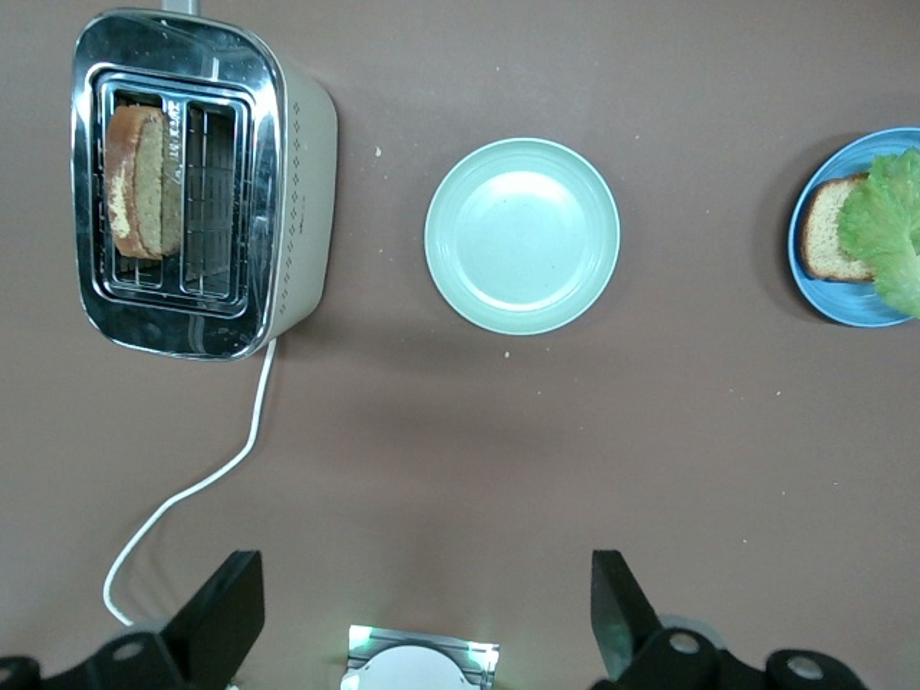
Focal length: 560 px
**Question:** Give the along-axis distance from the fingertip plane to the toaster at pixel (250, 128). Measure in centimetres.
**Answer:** About 25.0 cm.

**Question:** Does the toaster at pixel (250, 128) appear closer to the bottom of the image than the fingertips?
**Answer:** No.

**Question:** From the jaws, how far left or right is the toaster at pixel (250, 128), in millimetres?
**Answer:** 143 mm to the left.

